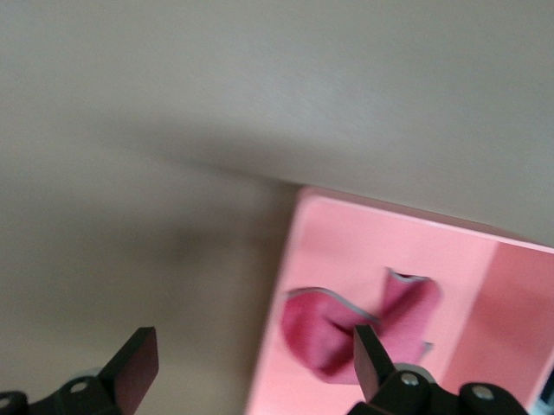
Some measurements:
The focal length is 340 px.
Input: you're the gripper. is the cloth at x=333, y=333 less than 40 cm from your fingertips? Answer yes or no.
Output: yes
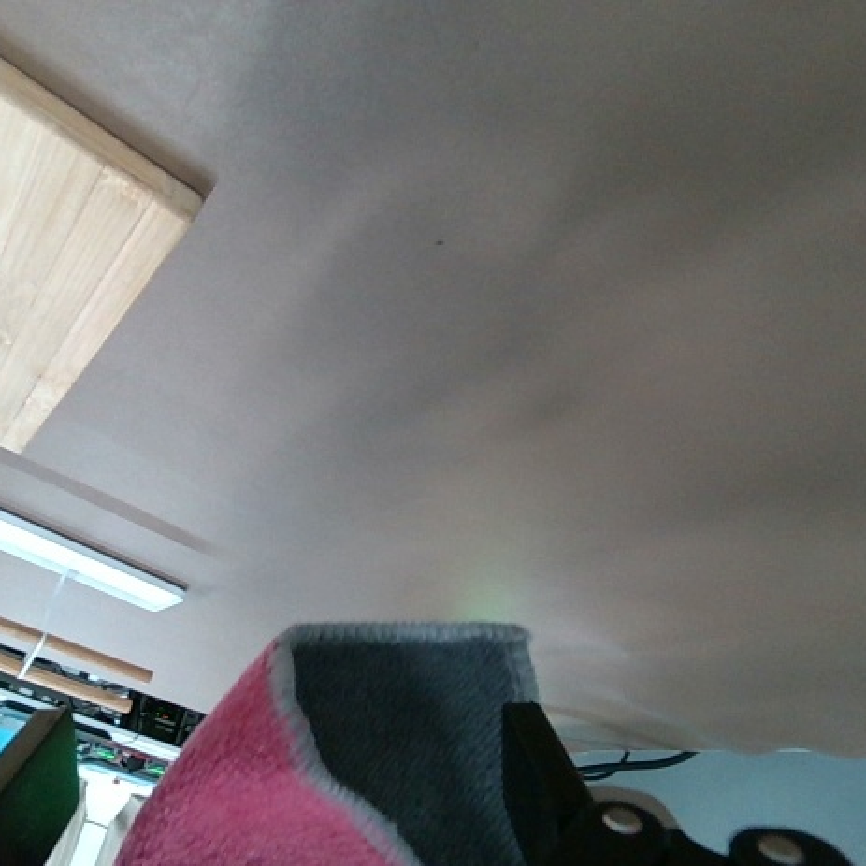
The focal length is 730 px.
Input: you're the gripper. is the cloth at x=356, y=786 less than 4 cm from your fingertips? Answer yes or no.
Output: no
